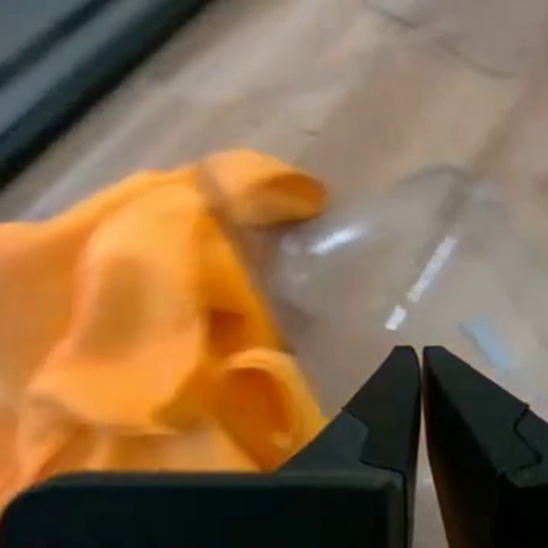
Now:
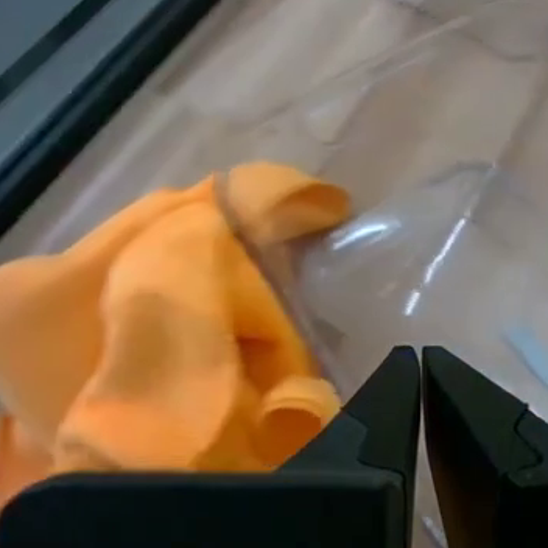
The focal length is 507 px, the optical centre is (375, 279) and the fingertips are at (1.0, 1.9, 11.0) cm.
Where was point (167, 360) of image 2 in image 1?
[139, 326]
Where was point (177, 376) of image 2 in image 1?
[147, 342]
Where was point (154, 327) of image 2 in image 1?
[129, 294]
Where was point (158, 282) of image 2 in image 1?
[136, 252]
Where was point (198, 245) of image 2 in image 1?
[177, 220]
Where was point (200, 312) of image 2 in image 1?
[174, 282]
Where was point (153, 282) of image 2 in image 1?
[132, 251]
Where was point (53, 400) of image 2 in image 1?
[23, 358]
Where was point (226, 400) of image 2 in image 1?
[191, 364]
